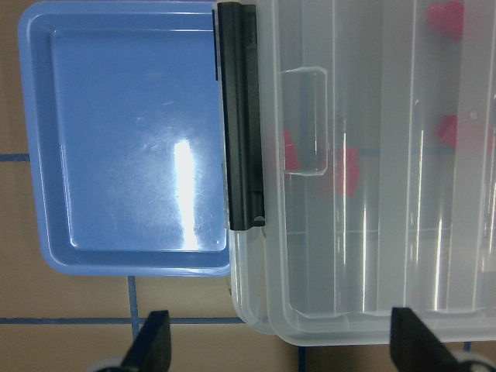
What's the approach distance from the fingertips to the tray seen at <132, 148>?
30.7 cm
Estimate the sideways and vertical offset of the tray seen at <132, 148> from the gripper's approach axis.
left by 16.5 cm, up by 7.3 cm
